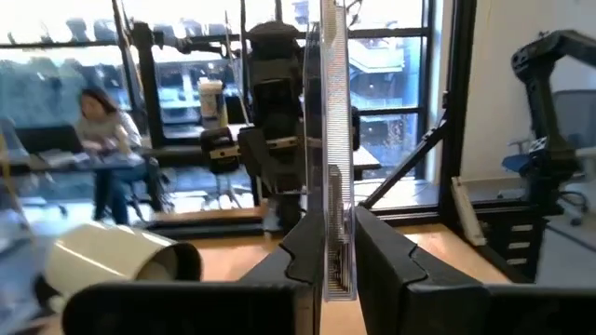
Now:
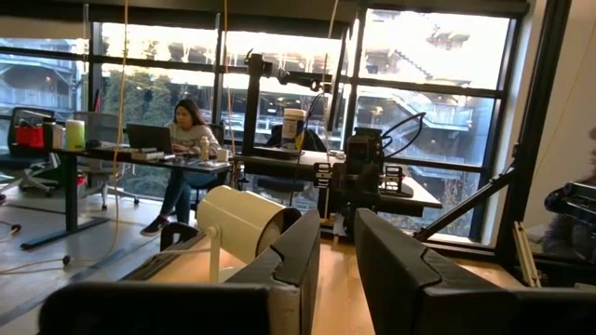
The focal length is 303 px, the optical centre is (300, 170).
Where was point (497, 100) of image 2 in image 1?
[423, 37]
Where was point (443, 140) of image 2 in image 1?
[381, 83]
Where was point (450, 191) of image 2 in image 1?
[393, 132]
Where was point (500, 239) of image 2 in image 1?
[441, 197]
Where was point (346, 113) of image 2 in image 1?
hidden
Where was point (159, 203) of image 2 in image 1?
[92, 207]
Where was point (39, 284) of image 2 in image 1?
out of view
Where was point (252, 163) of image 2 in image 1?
[168, 156]
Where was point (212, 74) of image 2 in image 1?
[120, 51]
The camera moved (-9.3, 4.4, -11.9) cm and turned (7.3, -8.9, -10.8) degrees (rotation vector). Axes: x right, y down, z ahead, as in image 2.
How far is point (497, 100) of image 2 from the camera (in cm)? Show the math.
Match in image 1: (423, 37)
Lens distortion: small
Corrected for the turn = (423, 37) rotated by (-7.3, 8.9, 10.8) degrees = (496, 102)
Shift in y = 102 - 100 = 2 px, too small to triangulate
Depth by eye ≈ 310.9 cm
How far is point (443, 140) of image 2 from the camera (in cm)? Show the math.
Match in image 1: (381, 83)
Lens distortion: small
Corrected for the turn = (381, 83) rotated by (-7.3, 8.9, 10.8) degrees = (443, 141)
Shift in y = 141 - 140 = 1 px, too small to triangulate
Depth by eye ≈ 324.7 cm
